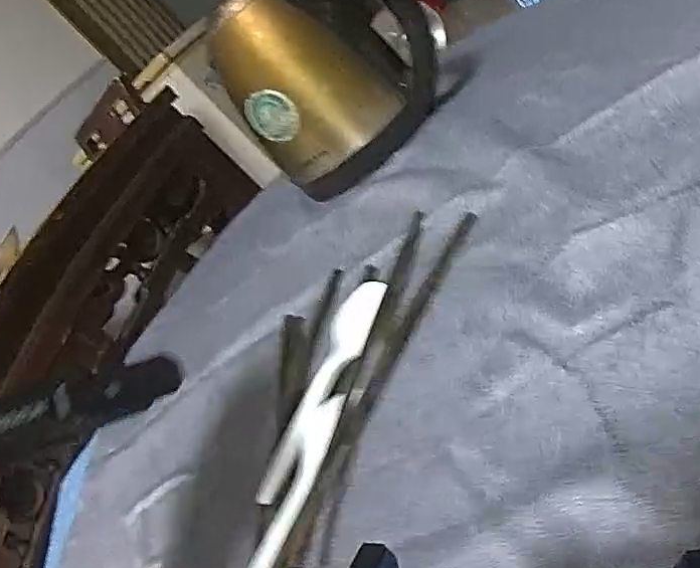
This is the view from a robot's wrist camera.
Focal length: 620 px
> Distance of the carved wooden sideboard seen at (115, 251) from the lens? Tell me briefly.
The carved wooden sideboard seen at (115, 251) sits about 0.842 m away.
> What's the range from the camera to the surface at (373, 112)? Tell me briefly.
Approximately 0.527 m.
> Quick one: depth of the surface at (450, 486)? Tell me briefly.
Roughly 0.240 m.
> How much farther from the camera is the surface at (405, 331) than the surface at (689, 307)? Tell me briefly.
The gap is 0.126 m.
> Which one is closer up, the surface at (538, 441) or the surface at (267, 202)? Tell me briefly.
It looks like the surface at (538, 441) is nearer.
> Estimate the camera's range to the surface at (380, 449). Tell me briefly.
About 0.287 m.
> The carved wooden sideboard seen at (115, 251) and the surface at (373, 112): distance? Tell me briefly.
It's about 0.483 m.
